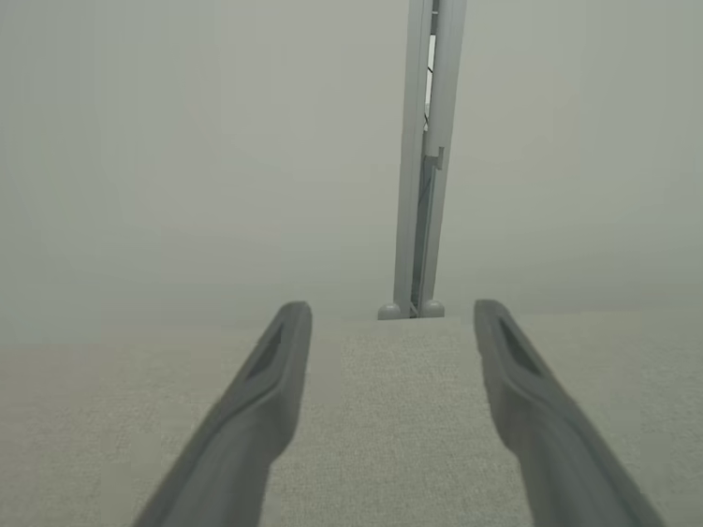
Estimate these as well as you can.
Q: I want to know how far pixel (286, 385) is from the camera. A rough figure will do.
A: 9 centimetres
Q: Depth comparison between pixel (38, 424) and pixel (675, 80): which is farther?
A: pixel (675, 80)
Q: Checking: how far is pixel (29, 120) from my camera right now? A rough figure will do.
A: 67 centimetres
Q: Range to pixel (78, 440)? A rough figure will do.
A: 33 centimetres
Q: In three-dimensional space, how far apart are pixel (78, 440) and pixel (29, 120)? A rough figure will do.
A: 53 centimetres
